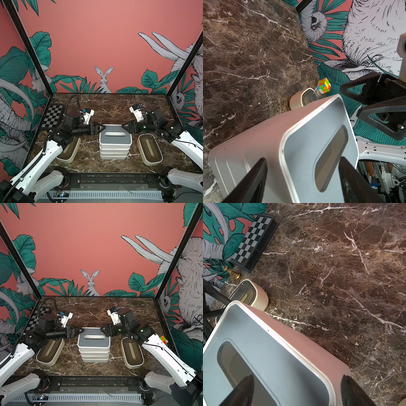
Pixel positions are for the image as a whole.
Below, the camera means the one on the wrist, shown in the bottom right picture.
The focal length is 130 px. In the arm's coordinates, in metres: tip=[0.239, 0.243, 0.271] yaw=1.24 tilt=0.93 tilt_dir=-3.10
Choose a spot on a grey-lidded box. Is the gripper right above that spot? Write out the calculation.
Grey-lidded box: pixel (273, 359)
Going straight down, the gripper lands at: (306, 379)
Error right in the picture ≈ -0.037 m
Error up in the picture ≈ 0.015 m
Picture right, in the arm's axes = (cos(yaw), sin(yaw)) = (cos(1.24), sin(1.24)) = (0.325, 0.946)
Picture up, in the arm's axes = (-sin(yaw), cos(yaw)) = (-0.946, 0.325)
Move = error right × picture right + error up × picture up = -0.037 × (0.325, 0.946) + 0.015 × (-0.946, 0.325) = (-0.026, -0.030) m
Target = tip + move = (0.239, 0.243) + (-0.026, -0.030) = (0.213, 0.213) m
Distance to move = √((-0.026)² + (-0.030)²) = 0.040 m
Lined up (within 0.02 m)? 0.040 ≥ 0.02, so no
